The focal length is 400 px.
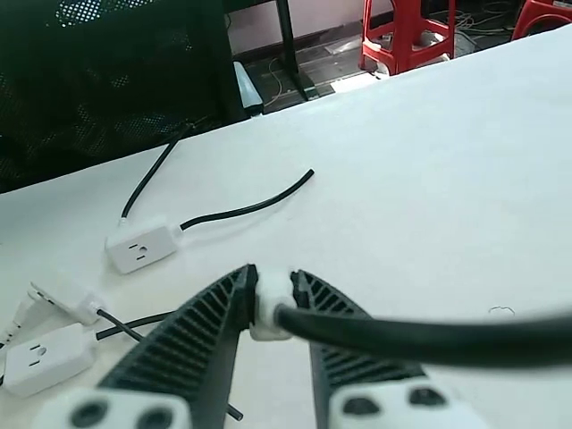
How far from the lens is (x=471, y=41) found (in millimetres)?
1722

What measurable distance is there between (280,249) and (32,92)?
43.3 centimetres

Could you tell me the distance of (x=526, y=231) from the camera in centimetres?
28.1

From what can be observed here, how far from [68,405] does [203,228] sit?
10.60 inches

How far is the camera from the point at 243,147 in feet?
1.316

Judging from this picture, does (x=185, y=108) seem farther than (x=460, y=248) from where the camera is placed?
Yes

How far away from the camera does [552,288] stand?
0.251 meters

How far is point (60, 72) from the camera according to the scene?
1.688 feet

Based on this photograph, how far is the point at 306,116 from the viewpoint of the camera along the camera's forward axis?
0.420 m

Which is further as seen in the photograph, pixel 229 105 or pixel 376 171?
pixel 229 105

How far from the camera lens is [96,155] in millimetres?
601

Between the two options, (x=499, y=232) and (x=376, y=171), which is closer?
(x=499, y=232)

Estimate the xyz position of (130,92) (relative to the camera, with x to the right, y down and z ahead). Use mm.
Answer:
(-225, -168, 556)

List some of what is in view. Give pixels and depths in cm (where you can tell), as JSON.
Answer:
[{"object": "white two-prong plug", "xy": [266, 305]}, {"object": "small white plug", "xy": [60, 300], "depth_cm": 27.7}]

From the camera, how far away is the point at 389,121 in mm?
389

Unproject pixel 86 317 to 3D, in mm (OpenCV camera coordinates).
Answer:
(-145, 72, 282)

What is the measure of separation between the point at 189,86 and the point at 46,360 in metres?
0.417

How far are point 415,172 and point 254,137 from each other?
16.5 cm
